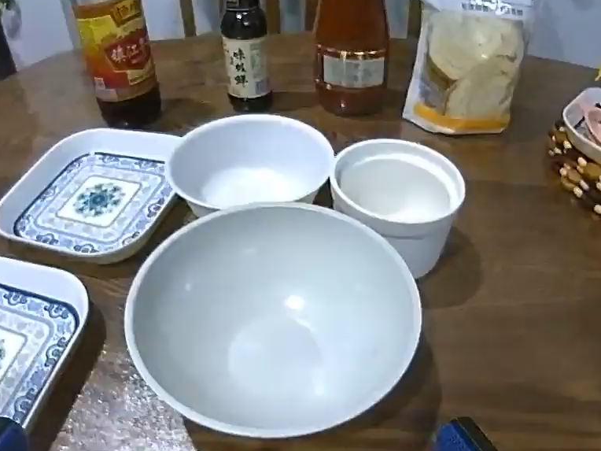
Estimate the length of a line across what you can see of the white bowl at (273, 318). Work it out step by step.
Actual size ≈ 14.0 cm
Opposite edges: (124, 320), (421, 320)
Size in the image = 421 - 124 = 297 px
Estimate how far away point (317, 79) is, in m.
0.432
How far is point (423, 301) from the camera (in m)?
0.290
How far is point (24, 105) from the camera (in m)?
0.546
